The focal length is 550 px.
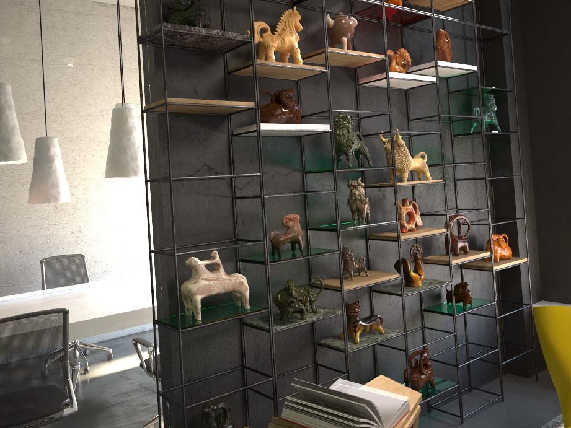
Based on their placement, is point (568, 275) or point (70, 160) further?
point (568, 275)

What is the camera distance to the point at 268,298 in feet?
9.06

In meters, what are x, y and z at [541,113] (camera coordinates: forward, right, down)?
(4.40, 2.10, -0.82)

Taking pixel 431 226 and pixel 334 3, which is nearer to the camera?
pixel 334 3

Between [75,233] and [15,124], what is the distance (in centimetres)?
54

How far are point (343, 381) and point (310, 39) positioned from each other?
1959 millimetres

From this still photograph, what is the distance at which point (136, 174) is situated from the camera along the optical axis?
2685 mm

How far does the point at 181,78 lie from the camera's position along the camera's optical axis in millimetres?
2754

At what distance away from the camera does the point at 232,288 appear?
8.87ft

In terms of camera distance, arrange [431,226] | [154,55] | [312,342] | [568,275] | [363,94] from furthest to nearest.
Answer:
[568,275]
[431,226]
[363,94]
[312,342]
[154,55]

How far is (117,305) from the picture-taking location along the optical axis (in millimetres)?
2642

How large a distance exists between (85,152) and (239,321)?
1176 mm

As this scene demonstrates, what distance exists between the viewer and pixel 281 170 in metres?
3.15

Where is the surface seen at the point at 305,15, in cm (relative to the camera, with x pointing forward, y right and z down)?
(325, 12, -121)

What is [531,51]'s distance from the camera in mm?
4402

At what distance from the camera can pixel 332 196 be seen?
339cm

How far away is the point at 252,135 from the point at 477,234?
7.36 feet

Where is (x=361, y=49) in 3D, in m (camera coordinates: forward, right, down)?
(3.54, 0.50, -1.09)

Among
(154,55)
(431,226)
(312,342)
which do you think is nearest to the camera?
(154,55)

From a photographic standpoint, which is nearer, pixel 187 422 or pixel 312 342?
pixel 187 422

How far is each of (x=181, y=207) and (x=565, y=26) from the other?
3.38m

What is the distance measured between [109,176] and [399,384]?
179 cm

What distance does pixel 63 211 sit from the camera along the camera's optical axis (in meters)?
2.48
